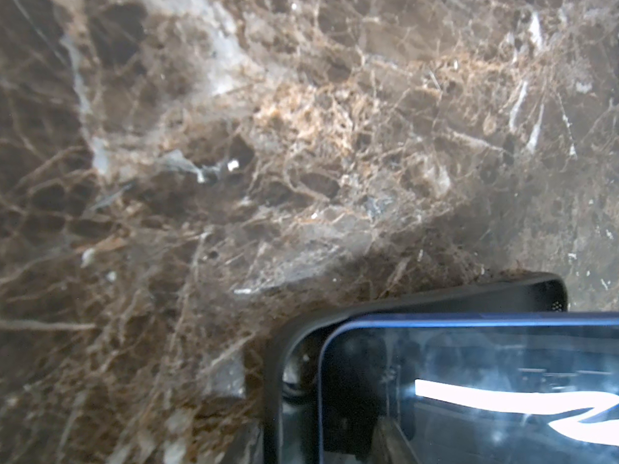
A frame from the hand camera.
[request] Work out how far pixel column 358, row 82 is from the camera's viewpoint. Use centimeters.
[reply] approx. 11.1 cm
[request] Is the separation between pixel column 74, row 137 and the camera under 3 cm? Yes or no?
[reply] no
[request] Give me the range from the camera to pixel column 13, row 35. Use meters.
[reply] approx. 0.072 m
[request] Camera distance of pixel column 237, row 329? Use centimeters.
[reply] approx. 9.4 cm
